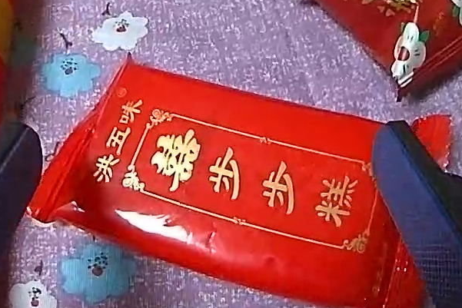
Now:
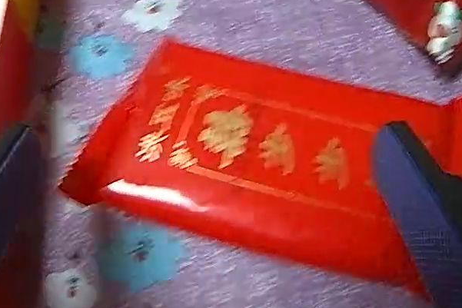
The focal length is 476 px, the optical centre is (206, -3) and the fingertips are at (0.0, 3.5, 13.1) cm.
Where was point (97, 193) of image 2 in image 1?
[52, 213]
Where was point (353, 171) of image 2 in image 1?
[302, 196]
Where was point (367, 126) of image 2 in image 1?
[321, 150]
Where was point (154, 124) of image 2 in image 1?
[111, 147]
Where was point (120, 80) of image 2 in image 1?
[86, 98]
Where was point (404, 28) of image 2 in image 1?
[369, 47]
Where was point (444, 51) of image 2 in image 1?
[404, 75]
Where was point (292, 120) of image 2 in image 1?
[244, 144]
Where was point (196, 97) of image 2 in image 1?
[150, 121]
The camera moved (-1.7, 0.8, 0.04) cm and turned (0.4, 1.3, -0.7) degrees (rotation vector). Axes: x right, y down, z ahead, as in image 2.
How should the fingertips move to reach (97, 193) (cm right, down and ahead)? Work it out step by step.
Match in image 1: (52, 213)
Lens distortion: too large to triangulate
Depth ≈ 12.3 cm
Right of the camera ≈ -3.1 cm
Down from the camera ≈ 5.5 cm
Offset = (right, down, depth) − fingertips = (-3.1, 5.5, 12.3) − (0.0, 3.5, 13.1) = (-3.1, 2.0, -0.8) cm
Between the fingers? maybe
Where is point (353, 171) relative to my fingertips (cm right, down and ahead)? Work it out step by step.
Match in image 1: (302, 196)
Lens distortion: too large to triangulate
Depth ≈ 11.6 cm
Right of the camera ≈ 3.9 cm
Down from the camera ≈ 4.6 cm
Offset = (right, down, depth) − fingertips = (3.9, 4.6, 11.6) − (0.0, 3.5, 13.1) = (3.9, 1.1, -1.5) cm
Between the fingers? maybe
